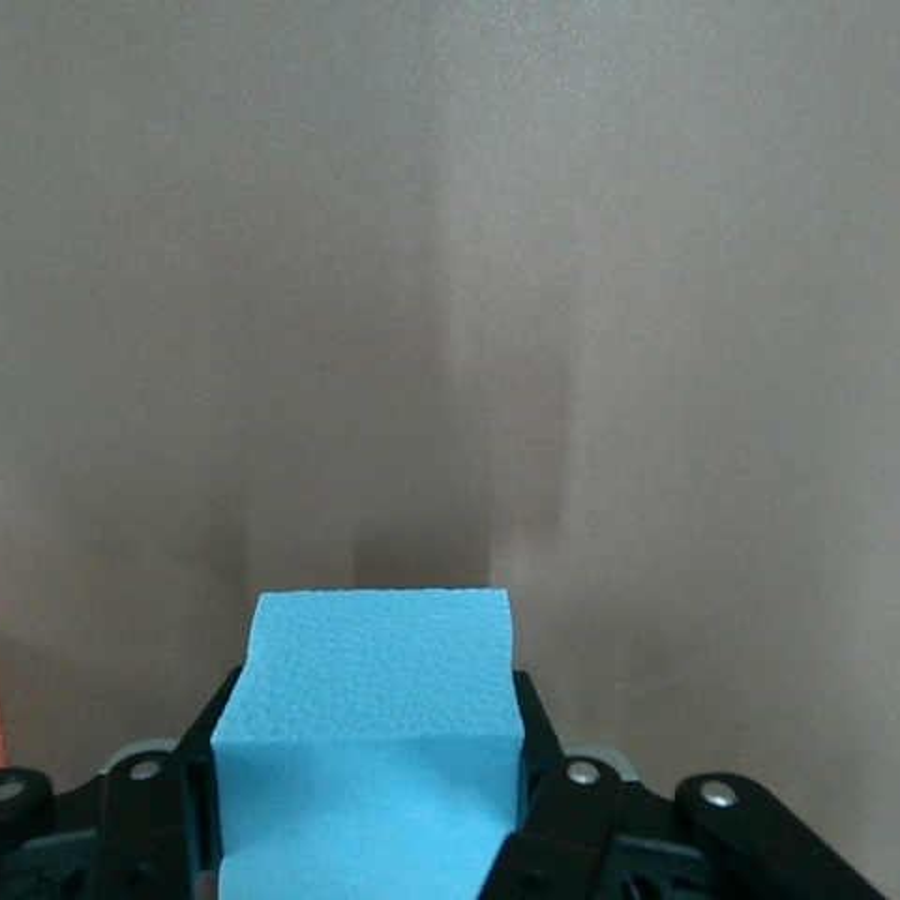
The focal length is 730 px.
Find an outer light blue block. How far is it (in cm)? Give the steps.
Location: (368, 739)
Endpoints: (212, 744), (520, 744)
Apparent size = 520 - 212 = 308 px
Real size ~ 5.2 cm
Depth = focal length * real size / apparent size = 730 * 5.2 / 308 = 12.3 cm
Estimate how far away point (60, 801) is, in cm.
11.4
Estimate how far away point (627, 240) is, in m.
0.174
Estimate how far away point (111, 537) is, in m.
0.190
